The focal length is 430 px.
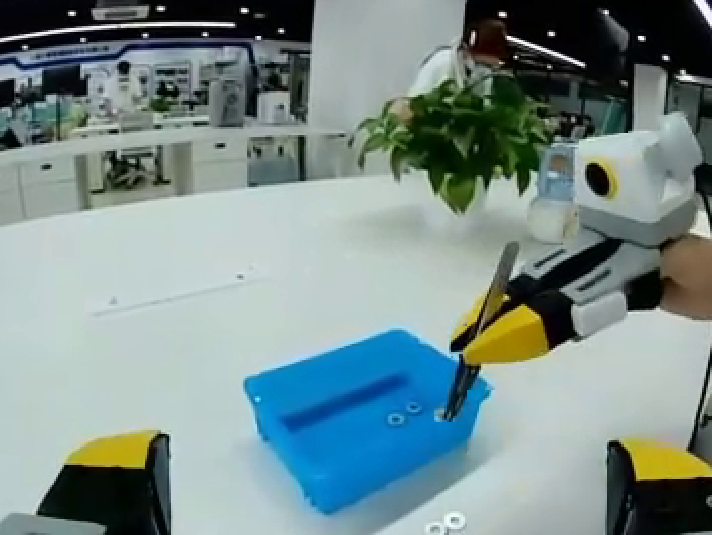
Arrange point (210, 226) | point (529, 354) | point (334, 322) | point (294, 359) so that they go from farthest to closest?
1. point (210, 226)
2. point (334, 322)
3. point (294, 359)
4. point (529, 354)

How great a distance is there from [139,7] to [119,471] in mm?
6340

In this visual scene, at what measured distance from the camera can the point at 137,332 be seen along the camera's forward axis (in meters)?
0.465

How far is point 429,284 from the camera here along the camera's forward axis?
2.057 ft

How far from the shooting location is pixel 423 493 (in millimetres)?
283

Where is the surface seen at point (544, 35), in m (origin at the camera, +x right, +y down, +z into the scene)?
(2.409, -3.009, 4.516)

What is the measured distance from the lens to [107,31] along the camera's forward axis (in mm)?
4611

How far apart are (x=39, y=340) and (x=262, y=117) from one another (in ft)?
11.196

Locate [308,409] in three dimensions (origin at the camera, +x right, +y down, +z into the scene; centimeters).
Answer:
(-4.3, 12.5, 36.0)

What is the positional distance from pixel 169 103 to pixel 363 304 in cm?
540.1

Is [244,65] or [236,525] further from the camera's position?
[244,65]

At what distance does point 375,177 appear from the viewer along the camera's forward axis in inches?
52.51

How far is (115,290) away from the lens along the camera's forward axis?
0.559 meters

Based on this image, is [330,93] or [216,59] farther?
[216,59]

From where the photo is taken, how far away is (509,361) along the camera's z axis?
0.221m

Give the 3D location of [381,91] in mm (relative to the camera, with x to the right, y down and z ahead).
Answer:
(179, -1352, 3065)

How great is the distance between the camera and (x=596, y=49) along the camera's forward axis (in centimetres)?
159.2

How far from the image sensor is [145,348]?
0.439m

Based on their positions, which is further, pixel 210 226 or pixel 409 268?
pixel 210 226

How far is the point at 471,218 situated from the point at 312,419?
25.11 inches

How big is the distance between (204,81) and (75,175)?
145.65 inches

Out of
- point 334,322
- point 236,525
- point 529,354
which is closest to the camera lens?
point 529,354
